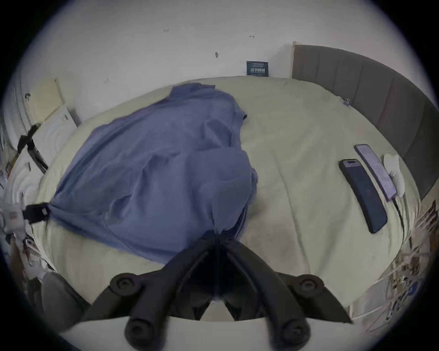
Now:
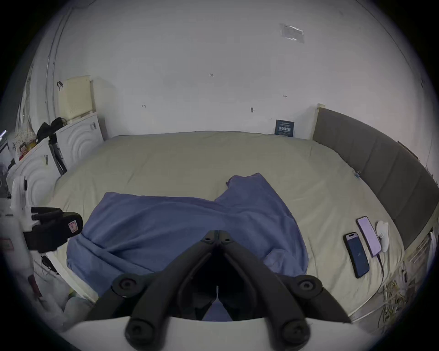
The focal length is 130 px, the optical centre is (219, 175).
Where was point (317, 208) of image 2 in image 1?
[289, 124]
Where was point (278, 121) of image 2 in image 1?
[248, 63]
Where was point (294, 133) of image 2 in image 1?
[269, 73]
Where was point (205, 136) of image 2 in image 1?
[166, 89]
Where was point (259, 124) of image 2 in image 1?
[227, 68]
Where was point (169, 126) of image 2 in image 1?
[133, 92]
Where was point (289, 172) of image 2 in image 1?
[251, 96]
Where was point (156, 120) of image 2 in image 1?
[121, 89]
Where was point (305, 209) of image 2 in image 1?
[270, 125]
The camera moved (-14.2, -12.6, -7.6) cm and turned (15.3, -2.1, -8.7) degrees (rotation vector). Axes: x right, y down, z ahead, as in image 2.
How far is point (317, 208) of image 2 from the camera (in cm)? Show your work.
Match in image 1: (289, 124)
Lens distortion: too large to triangulate
Estimated depth ≈ 33.6 cm
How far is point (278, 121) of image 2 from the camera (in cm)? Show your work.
Match in image 1: (248, 63)
Lens distortion: too large to triangulate
Estimated depth ≈ 98.5 cm
